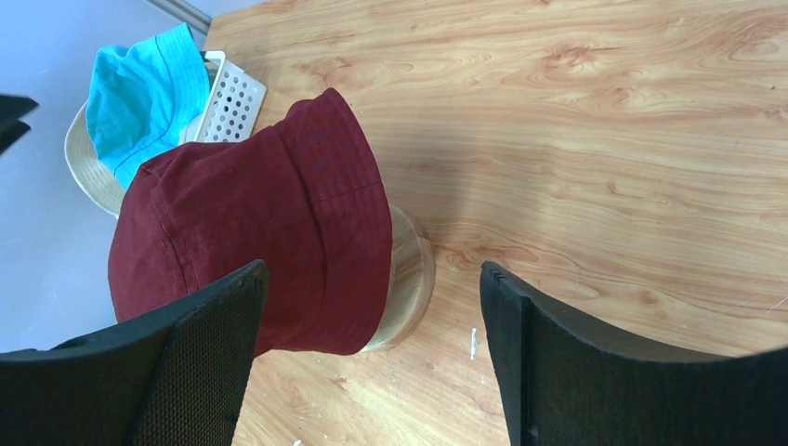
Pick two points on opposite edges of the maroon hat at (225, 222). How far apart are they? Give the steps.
True size ≈ 16.6 cm
Opposite edges: (118, 223), (391, 221)
Size in pixels = √((391 − 118)² + (223 − 221)²) = 273 px
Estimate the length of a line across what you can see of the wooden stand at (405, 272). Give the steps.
True size ≈ 12.0 cm
Opposite edges: (391, 347), (416, 221)
Size in pixels = √((416 − 391)² + (347 − 221)²) = 128 px
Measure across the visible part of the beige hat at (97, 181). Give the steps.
True size ≈ 16.5 cm
Opposite edges: (72, 123), (111, 214)
Size in pixels = √((111 − 72)² + (214 − 123)²) = 99 px
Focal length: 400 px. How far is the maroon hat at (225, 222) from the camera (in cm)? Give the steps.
Depth = focal length × true size / size in pixels = 400 × 16.6 / 273 = 24.3 cm
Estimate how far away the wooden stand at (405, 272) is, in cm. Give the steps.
Depth = focal length × true size / size in pixels = 400 × 12.0 / 128 = 37.5 cm
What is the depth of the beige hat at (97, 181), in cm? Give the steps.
Depth = focal length × true size / size in pixels = 400 × 16.5 / 99 = 66.7 cm
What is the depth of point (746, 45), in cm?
26.9
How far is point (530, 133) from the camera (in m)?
0.349
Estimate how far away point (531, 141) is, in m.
0.347
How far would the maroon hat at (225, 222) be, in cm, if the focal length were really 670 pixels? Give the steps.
Depth = focal length × true size / size in pixels = 670 × 16.6 / 273 = 40.7 cm
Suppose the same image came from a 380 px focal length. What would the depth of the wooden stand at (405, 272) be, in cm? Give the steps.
Depth = focal length × true size / size in pixels = 380 × 12.0 / 128 = 35.6 cm
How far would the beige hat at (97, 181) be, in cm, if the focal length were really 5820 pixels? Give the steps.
Depth = focal length × true size / size in pixels = 5820 × 16.5 / 99 = 970.0 cm
